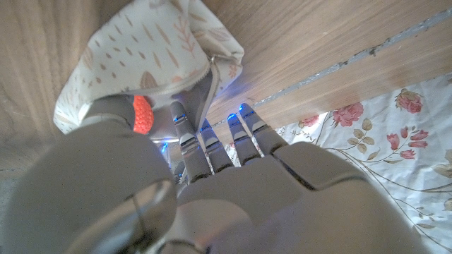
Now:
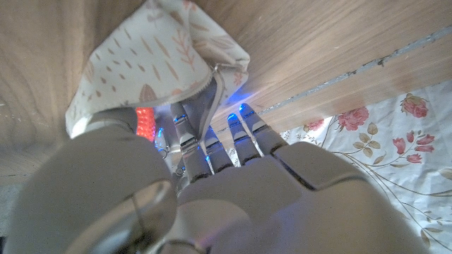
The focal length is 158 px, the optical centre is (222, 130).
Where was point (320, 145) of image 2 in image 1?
[316, 142]
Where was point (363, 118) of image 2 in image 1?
[358, 113]
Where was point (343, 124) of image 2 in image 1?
[338, 120]
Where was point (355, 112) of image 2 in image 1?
[350, 108]
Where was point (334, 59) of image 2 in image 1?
[323, 47]
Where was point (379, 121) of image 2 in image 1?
[374, 116]
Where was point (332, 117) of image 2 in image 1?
[327, 113]
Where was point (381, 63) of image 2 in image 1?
[373, 53]
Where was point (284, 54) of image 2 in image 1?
[270, 39]
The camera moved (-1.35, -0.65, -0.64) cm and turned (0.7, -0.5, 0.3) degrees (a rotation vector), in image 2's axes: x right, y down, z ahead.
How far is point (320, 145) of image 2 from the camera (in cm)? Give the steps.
Same point in image 1: (316, 142)
Lens distortion: small
Corrected for the turn = (316, 142) rotated by (-0.7, 0.5, -0.3) degrees = (318, 144)
Disparity in x = 318 − 320 = -2 px, too small to triangulate
Estimated depth ≈ 43.8 cm
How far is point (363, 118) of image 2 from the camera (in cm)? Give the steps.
Same point in image 1: (358, 113)
Lens distortion: small
Corrected for the turn = (358, 113) rotated by (-0.7, 0.5, -0.3) degrees = (360, 114)
Disparity in y = 114 − 118 = -4 px, too small to triangulate
Estimated depth ≈ 37.3 cm
